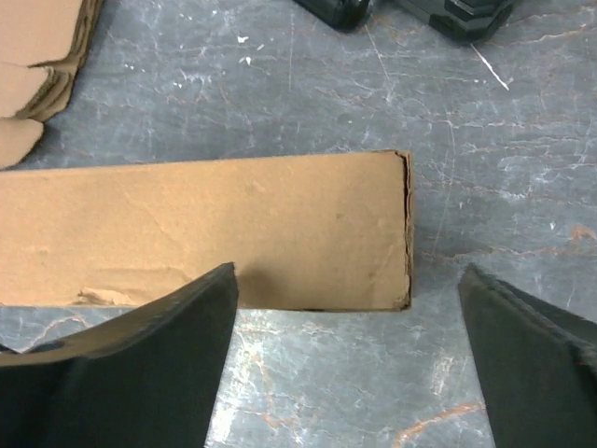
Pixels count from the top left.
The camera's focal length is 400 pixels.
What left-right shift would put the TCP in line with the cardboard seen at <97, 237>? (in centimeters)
left by 10.5

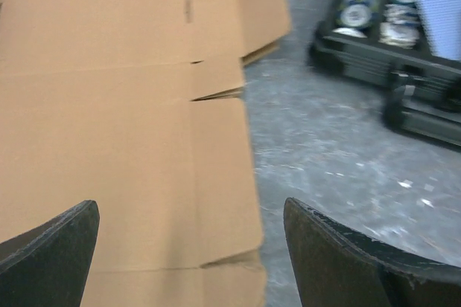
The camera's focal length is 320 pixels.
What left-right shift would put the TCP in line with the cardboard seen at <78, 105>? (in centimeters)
left by 12.8

